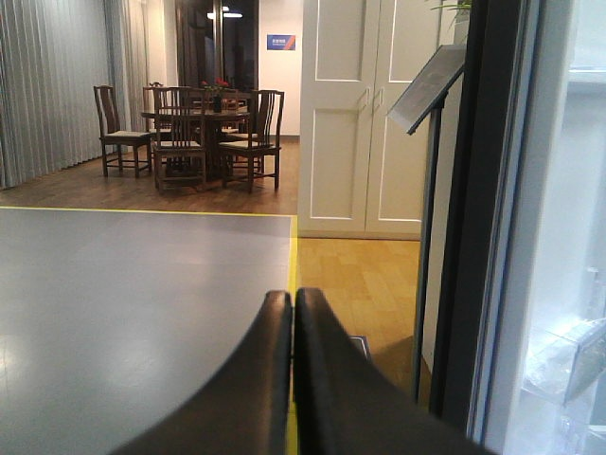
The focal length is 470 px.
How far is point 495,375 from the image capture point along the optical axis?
1.879ft

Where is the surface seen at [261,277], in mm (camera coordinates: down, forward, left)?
(382, 2466, 157)

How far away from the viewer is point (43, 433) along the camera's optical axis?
1342mm

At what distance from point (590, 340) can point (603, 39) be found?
0.375 metres

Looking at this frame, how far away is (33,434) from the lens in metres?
1.337

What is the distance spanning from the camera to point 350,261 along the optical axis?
3.088m

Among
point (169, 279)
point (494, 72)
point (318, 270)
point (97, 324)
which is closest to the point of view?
point (494, 72)

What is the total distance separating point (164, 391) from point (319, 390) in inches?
64.24

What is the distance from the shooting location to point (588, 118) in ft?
2.017

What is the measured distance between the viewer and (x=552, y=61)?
494 millimetres

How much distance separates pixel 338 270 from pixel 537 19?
2492 mm

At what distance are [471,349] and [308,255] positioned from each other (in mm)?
2605

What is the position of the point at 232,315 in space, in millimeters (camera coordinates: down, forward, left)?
(480, 2035, 256)

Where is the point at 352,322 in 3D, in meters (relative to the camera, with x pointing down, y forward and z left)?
(0.569, 2.260, -0.295)

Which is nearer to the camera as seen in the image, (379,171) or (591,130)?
(591,130)

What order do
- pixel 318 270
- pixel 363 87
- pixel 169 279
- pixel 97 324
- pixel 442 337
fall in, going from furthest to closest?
1. pixel 363 87
2. pixel 318 270
3. pixel 169 279
4. pixel 97 324
5. pixel 442 337

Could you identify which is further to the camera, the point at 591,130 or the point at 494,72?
the point at 591,130

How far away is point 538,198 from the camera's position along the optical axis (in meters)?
0.523

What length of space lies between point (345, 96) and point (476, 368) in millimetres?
2929

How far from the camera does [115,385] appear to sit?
1546mm

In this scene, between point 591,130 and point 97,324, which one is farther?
point 97,324

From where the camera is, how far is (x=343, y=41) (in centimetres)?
325.2

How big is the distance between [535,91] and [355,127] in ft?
9.575
